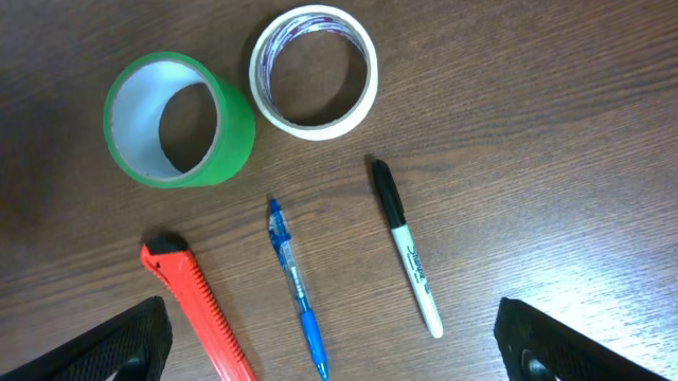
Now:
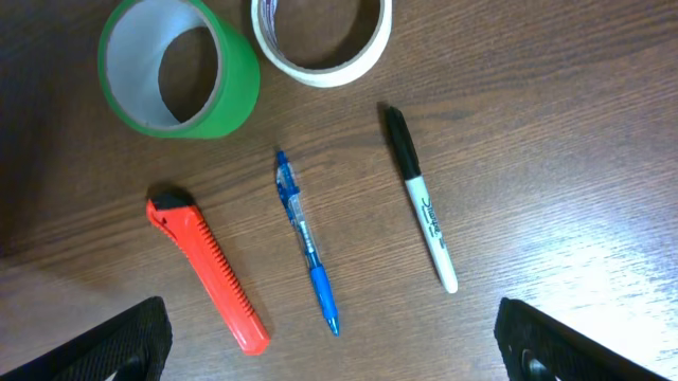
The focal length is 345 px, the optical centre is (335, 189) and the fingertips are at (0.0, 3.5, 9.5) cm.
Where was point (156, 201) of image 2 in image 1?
[150, 246]
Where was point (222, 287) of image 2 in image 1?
[213, 331]
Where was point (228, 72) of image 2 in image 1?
[226, 128]
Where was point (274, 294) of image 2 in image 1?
[265, 339]
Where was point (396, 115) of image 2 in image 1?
[382, 167]
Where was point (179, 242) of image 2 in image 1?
[171, 286]
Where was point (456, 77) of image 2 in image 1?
[437, 133]
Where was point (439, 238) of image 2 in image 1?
[424, 284]
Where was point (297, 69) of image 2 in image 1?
[290, 125]
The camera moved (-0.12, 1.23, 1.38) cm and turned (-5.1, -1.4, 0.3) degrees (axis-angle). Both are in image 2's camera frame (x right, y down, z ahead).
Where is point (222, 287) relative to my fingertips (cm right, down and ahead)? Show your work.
In image 1: (213, 331)
Lens distortion: small
Corrected for the turn = (213, 331) rotated by (5.1, 1.4, -0.3) degrees = (227, 296)
Shift in y = 296 - 287 = 9 px, too small to triangulate
Depth: about 26.5 cm
Right of the camera = (x - centre x) * depth / focal length = (222 - 335) * 26.5 / 345 = -8.7 cm
Down from the camera = (y - centre y) * depth / focal length = (287 - 189) * 26.5 / 345 = 7.5 cm
Offset = (right, down, depth) - fingertips = (-8.7, 7.5, 26.5) - (0.0, 3.5, 9.5) = (-8.7, 4.0, 17.0) cm
Between the fingers? no
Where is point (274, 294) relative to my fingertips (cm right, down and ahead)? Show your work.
In image 1: (265, 339)
Lens distortion: small
Corrected for the turn = (265, 339) rotated by (5.1, 1.4, -0.3) degrees = (277, 304)
Shift in y = 304 - 294 = 10 px
Pixels from centre = 304 - 189 = 115 px
Depth = (focal length * move down - pixels from centre * move ahead) / shift = (345 * 1.23 - 115 * 1.38) / 10 = (424.35 - 158.7) / 10 = 265.65 / 10 = 26.6 cm
Right of the camera = (x - centre x) * depth / focal length = (274 - 335) * 26.6 / 345 = -4.7 cm
Down from the camera = (y - centre y) * depth / focal length = (294 - 189) * 26.6 / 345 = 8.1 cm
Offset = (right, down, depth) - fingertips = (-4.7, 8.1, 26.6) - (0.0, 3.5, 9.5) = (-4.7, 4.6, 17.1) cm
Between the fingers? no
